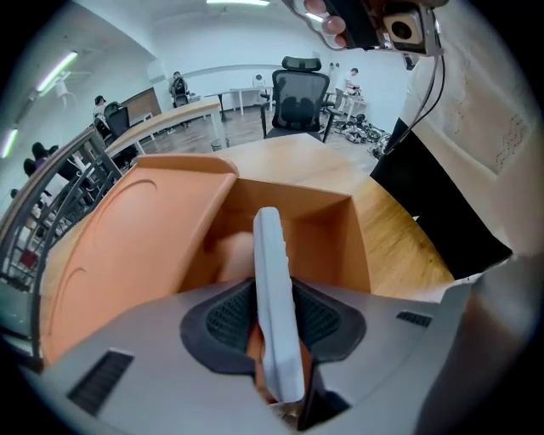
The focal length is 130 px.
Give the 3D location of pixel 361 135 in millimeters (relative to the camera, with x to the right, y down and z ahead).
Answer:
(2167, -1930, 2428)

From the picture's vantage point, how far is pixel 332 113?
29.98 inches

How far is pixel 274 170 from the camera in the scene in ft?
0.809

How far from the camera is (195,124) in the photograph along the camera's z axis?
289.0cm

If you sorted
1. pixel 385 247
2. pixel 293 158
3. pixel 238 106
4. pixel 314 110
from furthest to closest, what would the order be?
pixel 238 106 → pixel 314 110 → pixel 293 158 → pixel 385 247

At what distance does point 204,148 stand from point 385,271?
104.00 inches

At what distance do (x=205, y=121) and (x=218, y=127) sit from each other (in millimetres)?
3006

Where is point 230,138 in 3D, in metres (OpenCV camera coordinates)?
(-0.814, -1.558, 2.295)

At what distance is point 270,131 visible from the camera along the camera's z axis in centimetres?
117.6

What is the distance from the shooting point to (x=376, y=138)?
2.505 meters

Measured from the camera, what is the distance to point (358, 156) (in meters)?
2.006

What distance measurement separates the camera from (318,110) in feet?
3.392

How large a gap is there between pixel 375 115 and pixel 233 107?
4.719 m

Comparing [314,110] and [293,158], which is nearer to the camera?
[293,158]

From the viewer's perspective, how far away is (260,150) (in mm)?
291

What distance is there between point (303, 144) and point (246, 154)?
0.498 ft

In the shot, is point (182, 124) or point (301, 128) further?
point (182, 124)
